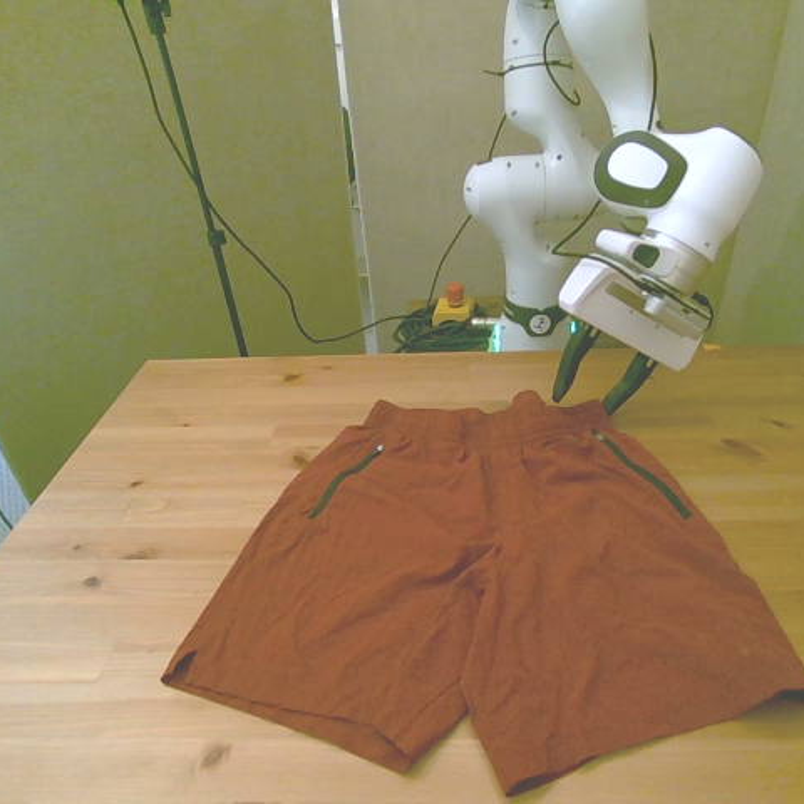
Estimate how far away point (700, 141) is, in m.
0.72
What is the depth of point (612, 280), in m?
0.74
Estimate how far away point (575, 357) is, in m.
0.77
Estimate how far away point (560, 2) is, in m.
0.81
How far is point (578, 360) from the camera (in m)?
0.77
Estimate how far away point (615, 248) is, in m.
0.72
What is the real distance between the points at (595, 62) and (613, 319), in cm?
34.3
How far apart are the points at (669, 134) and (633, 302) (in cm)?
19.3
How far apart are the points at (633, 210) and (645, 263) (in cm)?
8.4
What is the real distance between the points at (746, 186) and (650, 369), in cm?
22.8
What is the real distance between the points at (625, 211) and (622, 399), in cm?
22.5
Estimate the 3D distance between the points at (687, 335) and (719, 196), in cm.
16.8
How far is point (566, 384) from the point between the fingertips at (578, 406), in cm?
4.7
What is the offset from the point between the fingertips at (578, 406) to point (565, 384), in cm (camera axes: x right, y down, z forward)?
-2.3, -2.6, -3.4
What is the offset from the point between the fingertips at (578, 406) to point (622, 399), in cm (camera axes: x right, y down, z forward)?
5.5, -0.8, 0.3
